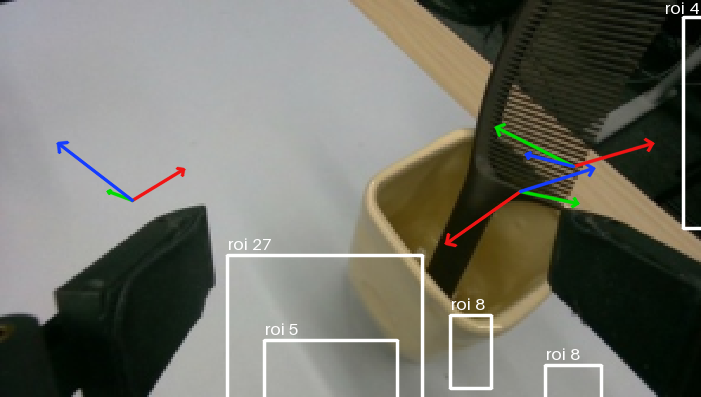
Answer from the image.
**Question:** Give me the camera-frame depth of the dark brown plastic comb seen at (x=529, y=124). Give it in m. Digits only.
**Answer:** 0.160

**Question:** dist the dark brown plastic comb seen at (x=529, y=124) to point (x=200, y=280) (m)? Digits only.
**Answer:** 0.147

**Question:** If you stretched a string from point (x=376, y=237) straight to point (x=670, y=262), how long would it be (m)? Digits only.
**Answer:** 0.101

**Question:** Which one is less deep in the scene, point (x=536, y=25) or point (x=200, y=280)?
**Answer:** point (x=200, y=280)

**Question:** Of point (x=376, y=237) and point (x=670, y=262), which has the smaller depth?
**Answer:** point (x=670, y=262)

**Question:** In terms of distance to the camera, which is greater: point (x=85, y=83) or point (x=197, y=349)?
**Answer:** point (x=85, y=83)

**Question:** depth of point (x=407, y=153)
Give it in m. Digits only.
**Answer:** 0.307

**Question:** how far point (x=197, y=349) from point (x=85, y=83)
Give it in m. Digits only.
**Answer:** 0.261

